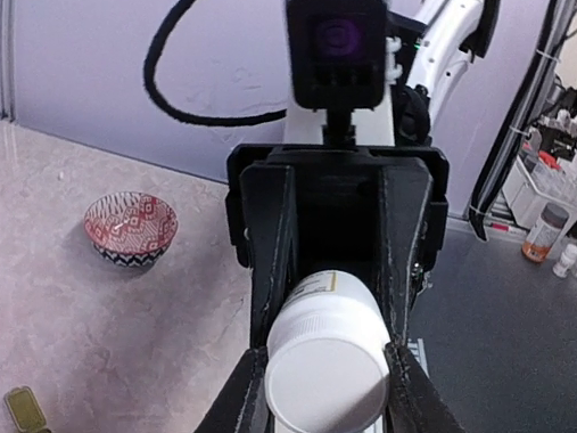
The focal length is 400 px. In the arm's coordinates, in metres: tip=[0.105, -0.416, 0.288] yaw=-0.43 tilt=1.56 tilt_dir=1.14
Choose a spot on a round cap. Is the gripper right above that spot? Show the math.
Round cap: pixel (326, 384)
Where the gripper would land: (326, 365)
Gap right in the image: about -0.003 m
Gap up in the image: about -0.015 m
Image right, in the arm's axes = (cos(yaw), sin(yaw)) = (cos(-0.43), sin(-0.43)) = (0.909, -0.417)
Image up, in the arm's axes = (-sin(yaw), cos(yaw)) = (0.417, 0.909)
Move = gap right * image right + gap up * image up = -0.003 * (0.909, -0.417) + (-0.015) * (0.417, 0.909) = (-0.009, -0.012) m
Goal = tip + move = (0.105, -0.416) + (-0.009, -0.012) = (0.096, -0.428) m
Length of the move = sqrt((-0.009)^2 + (-0.012)^2) = 0.015 m
Lined up (within 0.02 m)? 0.015 < 0.02, so yes
